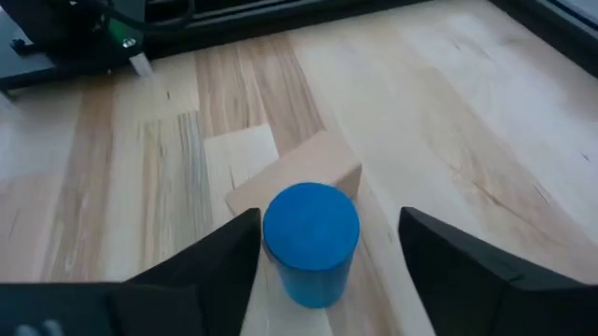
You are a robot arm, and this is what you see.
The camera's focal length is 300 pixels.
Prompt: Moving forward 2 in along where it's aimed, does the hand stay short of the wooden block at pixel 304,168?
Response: Nope.

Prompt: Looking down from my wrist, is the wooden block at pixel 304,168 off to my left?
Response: Yep.

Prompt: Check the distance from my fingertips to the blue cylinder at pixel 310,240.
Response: Around 2.3 cm to the blue cylinder at pixel 310,240.

